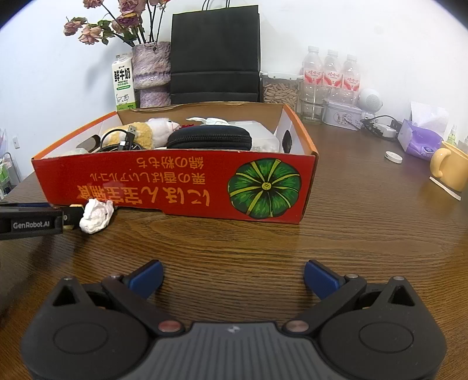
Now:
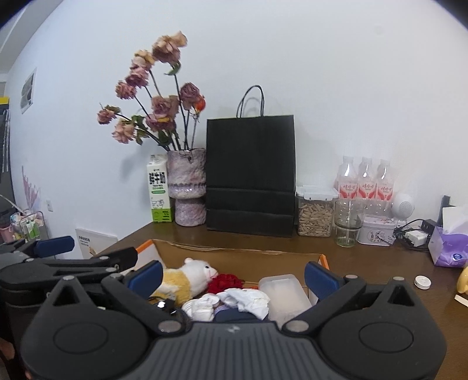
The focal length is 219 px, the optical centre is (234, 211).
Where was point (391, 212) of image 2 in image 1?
[358, 103]
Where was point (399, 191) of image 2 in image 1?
[366, 87]
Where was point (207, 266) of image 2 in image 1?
[169, 121]
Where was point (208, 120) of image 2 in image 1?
[174, 15]
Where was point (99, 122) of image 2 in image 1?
[65, 33]
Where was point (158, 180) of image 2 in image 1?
[123, 76]
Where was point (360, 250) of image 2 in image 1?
[327, 130]
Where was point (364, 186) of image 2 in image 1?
[329, 74]
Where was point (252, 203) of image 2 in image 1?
[216, 83]
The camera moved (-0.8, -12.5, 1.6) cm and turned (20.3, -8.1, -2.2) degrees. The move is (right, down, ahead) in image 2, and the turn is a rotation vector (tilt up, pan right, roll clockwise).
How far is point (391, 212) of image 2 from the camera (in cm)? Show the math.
Same point in image 1: (358, 103)
Lens distortion: too large to triangulate
Depth by eye ≈ 53.7 cm
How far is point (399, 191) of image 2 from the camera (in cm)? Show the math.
Same point in image 1: (366, 87)
Lens distortion: too large to triangulate
Depth by eye ≈ 55.1 cm
